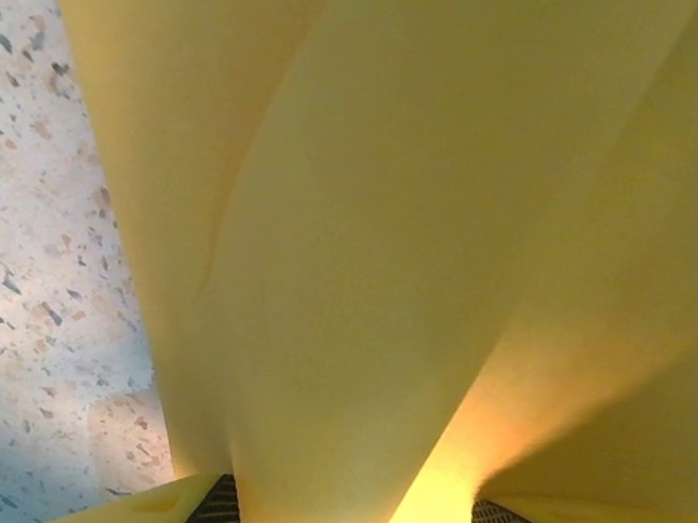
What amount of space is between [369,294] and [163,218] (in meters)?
0.027

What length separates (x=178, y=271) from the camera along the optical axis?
7.5cm

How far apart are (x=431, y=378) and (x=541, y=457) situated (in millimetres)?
19

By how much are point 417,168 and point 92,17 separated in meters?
0.038

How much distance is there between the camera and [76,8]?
6.4cm

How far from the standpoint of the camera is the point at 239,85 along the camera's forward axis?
0.211ft

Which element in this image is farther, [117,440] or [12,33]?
[117,440]

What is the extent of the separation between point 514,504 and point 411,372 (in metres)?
0.025

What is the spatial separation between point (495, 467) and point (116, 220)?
0.199 feet

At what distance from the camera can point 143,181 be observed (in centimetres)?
7.1

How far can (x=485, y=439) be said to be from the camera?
7.8cm

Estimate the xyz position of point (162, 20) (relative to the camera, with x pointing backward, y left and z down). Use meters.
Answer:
(-0.063, 0.020, -0.025)

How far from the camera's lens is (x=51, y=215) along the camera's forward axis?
7.7 cm

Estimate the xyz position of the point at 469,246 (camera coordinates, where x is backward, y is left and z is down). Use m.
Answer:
(-0.067, -0.014, -0.002)

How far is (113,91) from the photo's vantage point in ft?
0.218

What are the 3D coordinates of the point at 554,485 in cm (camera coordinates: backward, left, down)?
(-7.9, -2.9, 3.1)

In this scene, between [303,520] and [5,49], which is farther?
[303,520]

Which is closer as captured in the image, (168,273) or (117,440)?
(168,273)

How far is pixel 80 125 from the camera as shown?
6.9 centimetres

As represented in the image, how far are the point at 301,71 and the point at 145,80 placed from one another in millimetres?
18

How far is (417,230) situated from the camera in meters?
0.067
